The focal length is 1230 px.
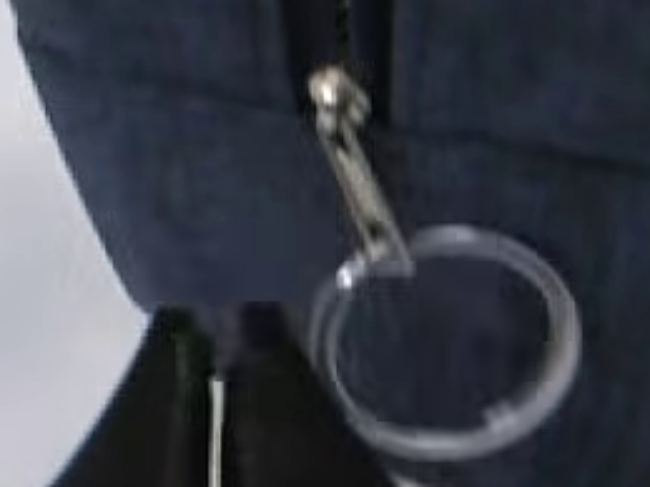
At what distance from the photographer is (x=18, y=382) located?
23.1 centimetres

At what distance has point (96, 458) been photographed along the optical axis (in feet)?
0.301

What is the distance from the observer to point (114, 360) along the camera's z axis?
0.755 feet

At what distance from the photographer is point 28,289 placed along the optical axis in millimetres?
245
